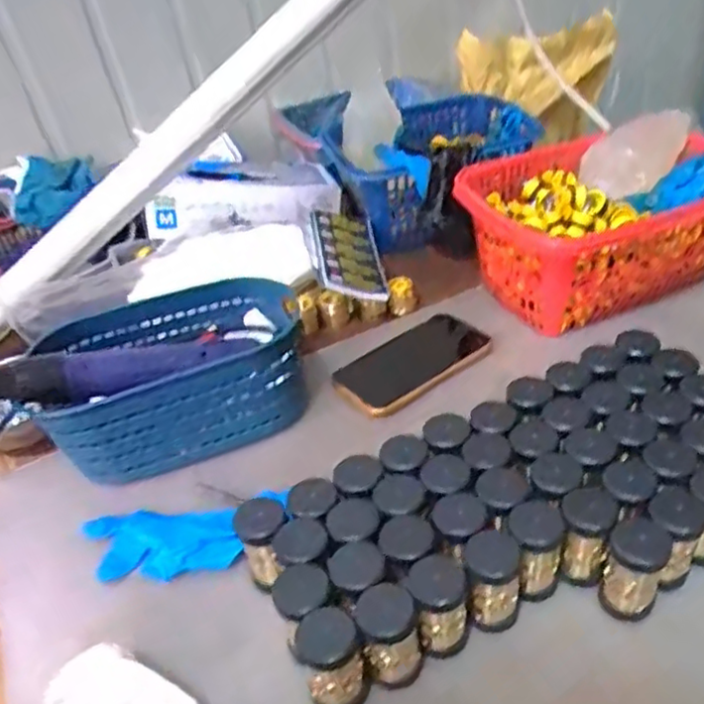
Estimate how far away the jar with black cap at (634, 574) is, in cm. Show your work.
Opposite edges: (647, 519), (621, 620)
Actual size ≈ 6.6 cm
Apparent size = √((647 - 621)² + (620 - 519)²) = 104 px
Focal length ≈ 650 px
Distance from the camera = focal length · actual size / apparent size = 650 · 6.6 / 104 = 41.2 cm
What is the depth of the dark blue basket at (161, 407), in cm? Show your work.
Opposite edges: (32, 415), (300, 342)
Actual size ≈ 24.5 cm
Apparent size = √((300 - 32)² + (415 - 342)²) = 278 px
Distance from the camera = focal length · actual size / apparent size = 650 · 24.5 / 278 = 57.3 cm
